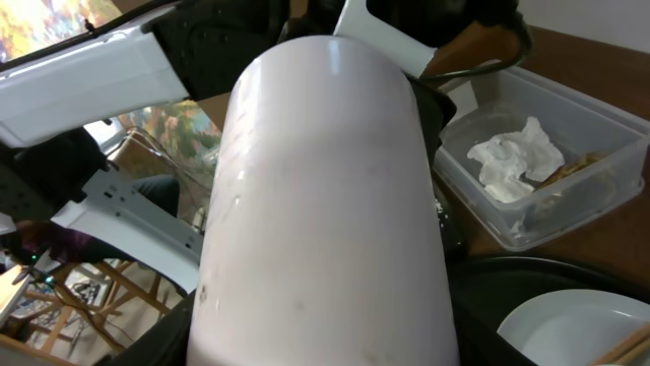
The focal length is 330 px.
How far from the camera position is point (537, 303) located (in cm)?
36.8

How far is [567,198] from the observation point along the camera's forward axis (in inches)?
15.47

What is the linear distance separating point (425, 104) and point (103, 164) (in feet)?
1.179

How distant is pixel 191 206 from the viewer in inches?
108.34

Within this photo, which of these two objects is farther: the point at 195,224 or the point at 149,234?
the point at 195,224

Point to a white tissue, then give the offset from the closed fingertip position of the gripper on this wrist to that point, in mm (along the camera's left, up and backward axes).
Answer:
(513, 158), offset (-288, 71, -398)

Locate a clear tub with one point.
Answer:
[579, 116]

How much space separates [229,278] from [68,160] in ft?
1.172

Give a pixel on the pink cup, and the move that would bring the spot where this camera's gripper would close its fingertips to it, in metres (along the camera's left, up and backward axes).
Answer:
(325,203), offset (-0.001, 0.030, 0.024)

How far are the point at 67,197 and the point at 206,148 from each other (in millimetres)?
2500

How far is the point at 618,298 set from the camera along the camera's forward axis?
336 millimetres

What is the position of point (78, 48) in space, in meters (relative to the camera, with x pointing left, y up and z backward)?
(0.177, 0.097, -0.237)

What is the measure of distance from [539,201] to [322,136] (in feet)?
1.278

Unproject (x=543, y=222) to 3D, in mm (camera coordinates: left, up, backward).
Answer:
(-286, -52, -421)

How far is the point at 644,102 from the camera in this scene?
1.656 ft

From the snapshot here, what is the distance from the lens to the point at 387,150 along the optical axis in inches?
3.30

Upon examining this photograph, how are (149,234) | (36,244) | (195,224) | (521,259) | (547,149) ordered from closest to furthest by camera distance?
1. (149,234)
2. (521,259)
3. (547,149)
4. (36,244)
5. (195,224)

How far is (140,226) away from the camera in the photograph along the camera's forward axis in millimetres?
371

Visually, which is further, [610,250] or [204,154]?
[204,154]

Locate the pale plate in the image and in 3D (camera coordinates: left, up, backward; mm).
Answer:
(579, 325), at (-275, -153, -348)

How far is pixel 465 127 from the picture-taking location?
643mm
